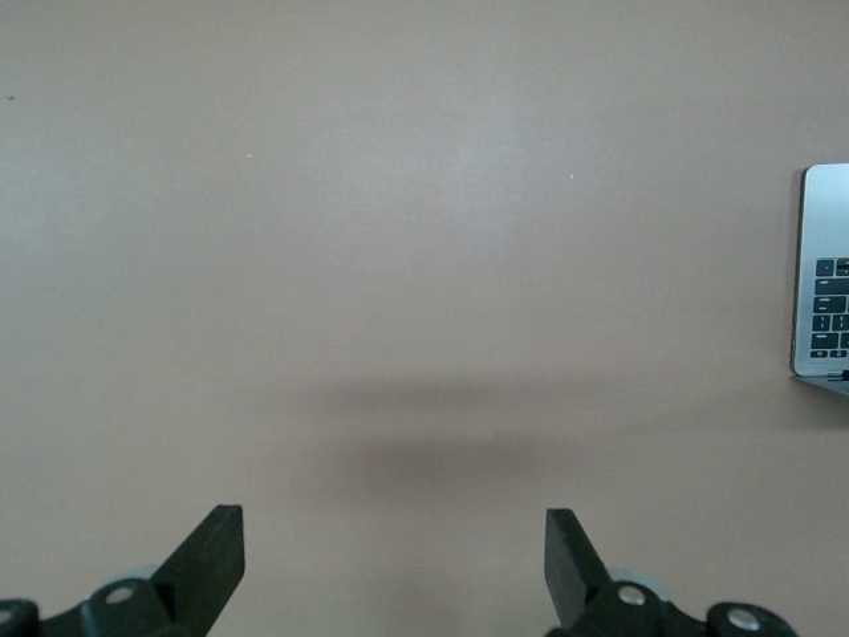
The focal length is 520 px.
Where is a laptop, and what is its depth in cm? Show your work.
Pixel: (820, 317)
Opposite edges: (819, 165), (819, 385)
Apparent size = 385 - 165 = 220 px
Physical size ≈ 22.0 cm
Depth = focal length * physical size / apparent size = 520 * 22.0 / 220 = 52.0 cm
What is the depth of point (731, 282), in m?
0.52
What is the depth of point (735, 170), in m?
0.51
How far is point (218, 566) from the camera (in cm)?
13.2
